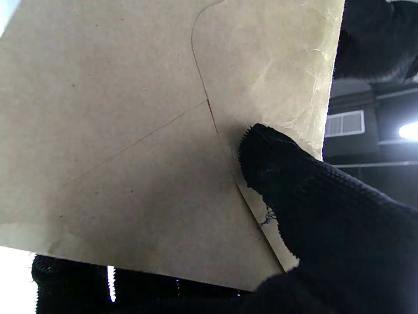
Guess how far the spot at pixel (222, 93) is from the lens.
11.0 cm

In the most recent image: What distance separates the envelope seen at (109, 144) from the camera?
8.7 cm

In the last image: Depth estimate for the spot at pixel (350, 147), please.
316.3 cm

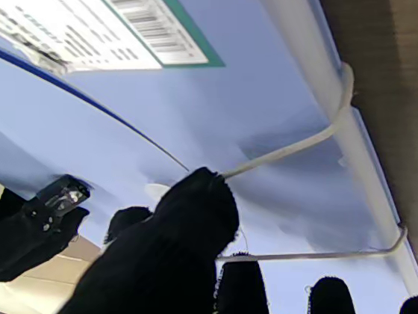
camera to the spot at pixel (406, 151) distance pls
13.2 cm

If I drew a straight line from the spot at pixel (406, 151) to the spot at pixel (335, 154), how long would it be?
3.5 cm

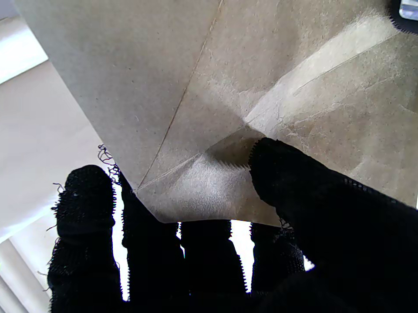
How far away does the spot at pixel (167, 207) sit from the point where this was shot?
9.8 cm

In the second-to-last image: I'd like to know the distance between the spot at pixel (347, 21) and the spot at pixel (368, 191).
5.5 cm

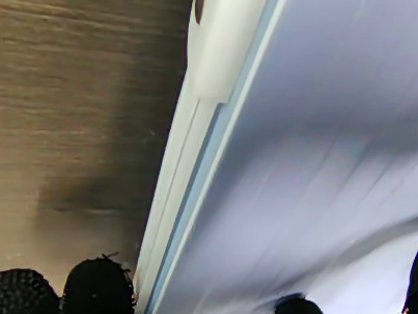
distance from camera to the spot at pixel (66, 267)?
16.9 cm

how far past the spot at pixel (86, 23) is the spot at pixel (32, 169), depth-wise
3.0 cm

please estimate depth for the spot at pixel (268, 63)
8.0 cm

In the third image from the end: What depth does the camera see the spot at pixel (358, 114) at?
11.4 cm

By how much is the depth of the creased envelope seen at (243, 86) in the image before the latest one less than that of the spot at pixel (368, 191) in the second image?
3.1 cm

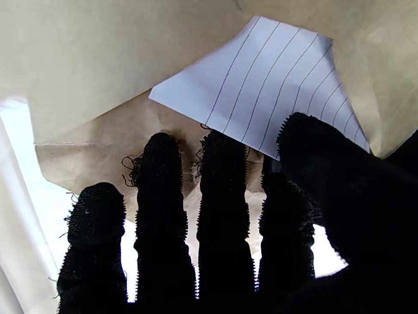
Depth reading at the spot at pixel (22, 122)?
38.7 cm

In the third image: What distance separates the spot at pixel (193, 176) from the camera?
9.7 cm

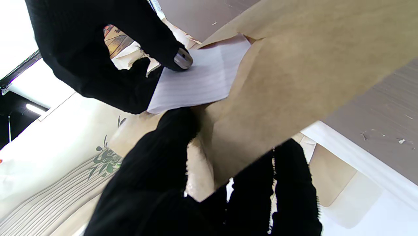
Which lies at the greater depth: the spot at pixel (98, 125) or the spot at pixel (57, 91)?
the spot at pixel (57, 91)

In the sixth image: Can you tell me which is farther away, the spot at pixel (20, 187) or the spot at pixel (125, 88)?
the spot at pixel (20, 187)

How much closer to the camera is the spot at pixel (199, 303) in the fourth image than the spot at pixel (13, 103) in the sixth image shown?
218.9 cm

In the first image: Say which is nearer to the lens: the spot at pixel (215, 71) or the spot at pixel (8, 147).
the spot at pixel (8, 147)

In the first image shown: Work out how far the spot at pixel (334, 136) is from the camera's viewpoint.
327.6 cm

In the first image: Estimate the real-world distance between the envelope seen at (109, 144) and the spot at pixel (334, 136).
364.4 cm

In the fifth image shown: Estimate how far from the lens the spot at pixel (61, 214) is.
45.0 cm

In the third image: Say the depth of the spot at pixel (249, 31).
9.0 cm

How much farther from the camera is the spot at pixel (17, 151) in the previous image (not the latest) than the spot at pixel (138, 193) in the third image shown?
30.3 cm

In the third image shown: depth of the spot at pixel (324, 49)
10.2 cm

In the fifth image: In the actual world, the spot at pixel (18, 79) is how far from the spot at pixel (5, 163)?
13.8 cm

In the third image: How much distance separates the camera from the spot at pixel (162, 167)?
9.4 cm

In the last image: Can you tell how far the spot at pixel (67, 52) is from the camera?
12.5 cm

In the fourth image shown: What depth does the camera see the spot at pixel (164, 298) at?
12.5 cm

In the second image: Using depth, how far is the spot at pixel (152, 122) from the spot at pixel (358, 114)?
6.6 cm

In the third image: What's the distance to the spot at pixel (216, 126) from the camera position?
9.5 cm

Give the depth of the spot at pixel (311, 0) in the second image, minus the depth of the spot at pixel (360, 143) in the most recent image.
-30.6 cm

